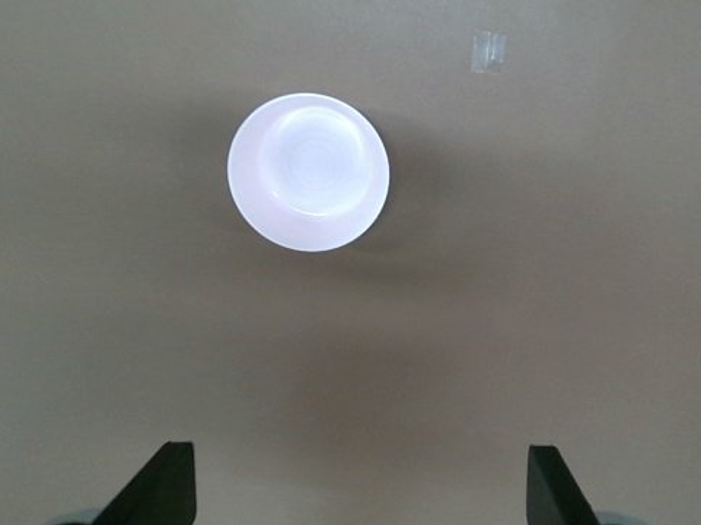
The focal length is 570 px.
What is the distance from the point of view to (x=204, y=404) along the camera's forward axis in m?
0.558

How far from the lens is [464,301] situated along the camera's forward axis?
500mm

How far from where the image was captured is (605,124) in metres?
0.436

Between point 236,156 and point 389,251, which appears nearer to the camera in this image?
point 236,156

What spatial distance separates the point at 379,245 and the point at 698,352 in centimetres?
31.7

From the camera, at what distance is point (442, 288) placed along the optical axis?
497mm

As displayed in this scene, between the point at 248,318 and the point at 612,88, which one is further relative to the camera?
the point at 248,318

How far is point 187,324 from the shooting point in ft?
1.729

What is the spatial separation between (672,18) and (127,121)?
434mm

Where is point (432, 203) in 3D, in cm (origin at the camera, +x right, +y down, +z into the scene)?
(6.9, -5.0, 47.0)

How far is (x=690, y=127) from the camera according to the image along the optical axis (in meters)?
0.431

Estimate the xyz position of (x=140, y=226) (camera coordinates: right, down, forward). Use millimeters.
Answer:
(-177, -31, 495)

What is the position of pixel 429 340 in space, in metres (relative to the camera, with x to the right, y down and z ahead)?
(0.073, 0.071, 0.517)

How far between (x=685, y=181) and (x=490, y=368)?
236 millimetres

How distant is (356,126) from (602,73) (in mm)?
198

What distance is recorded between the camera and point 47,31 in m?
0.442

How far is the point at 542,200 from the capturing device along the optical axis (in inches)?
18.20

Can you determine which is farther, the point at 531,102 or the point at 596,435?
the point at 596,435

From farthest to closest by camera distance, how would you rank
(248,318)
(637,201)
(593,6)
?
1. (248,318)
2. (637,201)
3. (593,6)

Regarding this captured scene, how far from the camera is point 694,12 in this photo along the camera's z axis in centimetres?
40.0

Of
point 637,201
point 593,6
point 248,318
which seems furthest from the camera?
point 248,318

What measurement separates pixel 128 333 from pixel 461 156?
337 mm

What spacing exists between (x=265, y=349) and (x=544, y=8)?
14.65 inches
